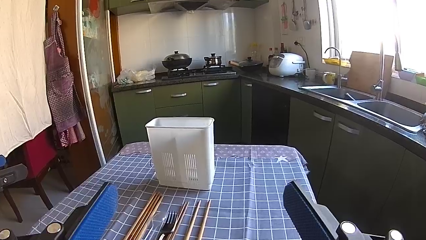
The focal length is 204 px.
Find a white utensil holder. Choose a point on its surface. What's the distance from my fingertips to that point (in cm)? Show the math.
Where the fingertips would meet: at (199, 185), depth ≈ 12.9 cm
White utensil holder: at (181, 152), depth ≈ 43.1 cm
Ahead = object depth − fingertip depth = 43.1 − 12.9 = 30.2 cm
Right of the fingertips ≈ -3.6 cm
Down from the fingertips ≈ 1.3 cm
Distance = √(ahead² + right² + down²) = √(30.2² + (-3.6)² + 1.3²) = 30.4 cm
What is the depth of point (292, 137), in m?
1.19
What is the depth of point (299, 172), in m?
0.48
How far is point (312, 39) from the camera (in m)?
1.48
